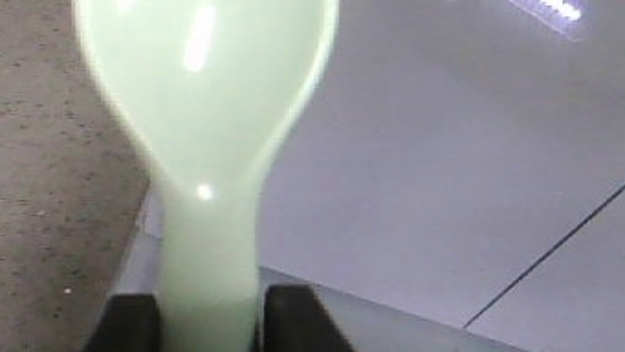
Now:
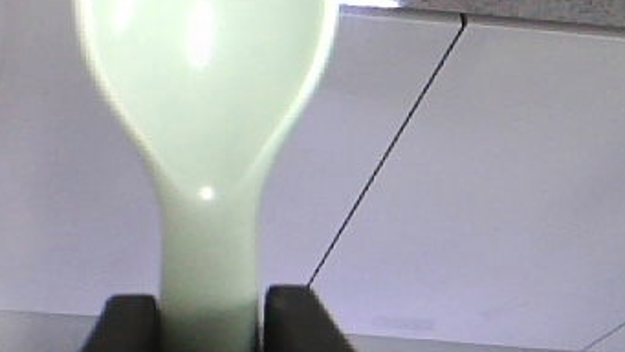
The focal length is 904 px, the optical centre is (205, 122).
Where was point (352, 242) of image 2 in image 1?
[571, 249]
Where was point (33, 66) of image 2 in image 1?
[350, 5]
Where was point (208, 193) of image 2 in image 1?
moved
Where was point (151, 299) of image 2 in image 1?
on the gripper
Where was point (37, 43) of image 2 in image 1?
out of view
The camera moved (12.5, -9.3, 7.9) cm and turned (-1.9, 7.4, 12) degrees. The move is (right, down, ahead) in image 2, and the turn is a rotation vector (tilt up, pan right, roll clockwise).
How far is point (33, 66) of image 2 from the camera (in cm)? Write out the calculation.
Same point in image 1: (350, 5)
Lens distortion: small
With the camera's turn undone = (350, 5) rotated by (1.9, -7.4, -12) degrees = (203, -39)
Parallax in x = 203 − 33 = 170 px
Pixels from centre = 203 − 205 = -2 px
Depth = (focal length × move right − pixels from centre × move ahead) ÷ parallax = (904 × 12.5 − (-2) × 7.9) ÷ 170 = (11300 − (-15.8)) ÷ 170 = 11315.8 ÷ 170 = 66.6 cm
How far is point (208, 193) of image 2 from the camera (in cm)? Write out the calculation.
Same point in image 1: it moved, so can't triangulate
Estimated depth ≈ 11.9 cm
